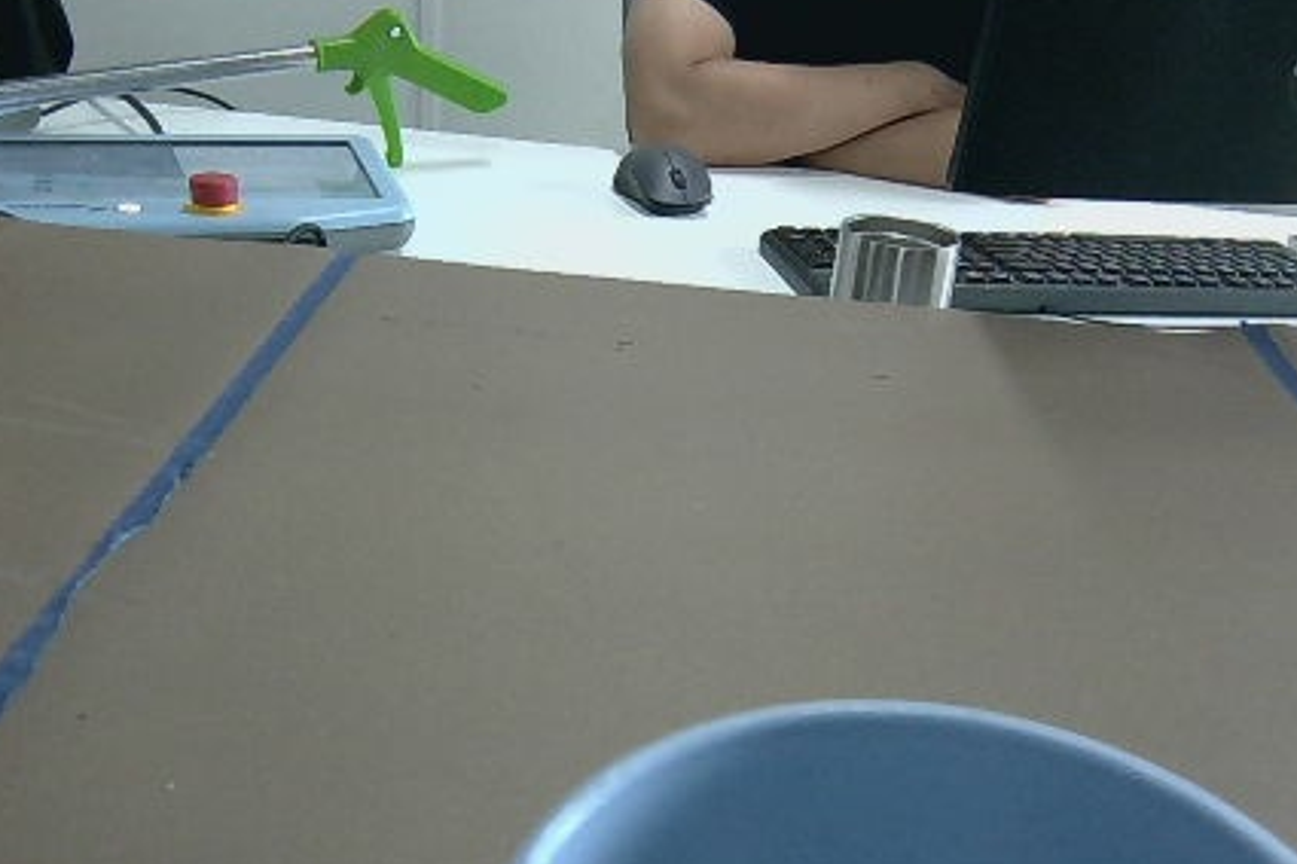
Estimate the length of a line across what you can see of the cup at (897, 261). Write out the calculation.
Real size ≈ 5.5 cm
Opposite edges: (838, 253), (953, 270)
Apparent size = sqrt((953 - 838)^2 + (270 - 253)^2) = 116 px
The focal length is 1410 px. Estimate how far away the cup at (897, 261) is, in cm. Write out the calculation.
Depth = focal length * real size / apparent size = 1410 * 5.5 / 116 = 66.9 cm
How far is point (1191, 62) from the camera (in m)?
0.680
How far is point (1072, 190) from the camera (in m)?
0.699
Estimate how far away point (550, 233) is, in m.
1.029
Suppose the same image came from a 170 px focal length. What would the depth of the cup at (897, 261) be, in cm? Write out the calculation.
Depth = focal length * real size / apparent size = 170 * 5.5 / 116 = 8.1 cm
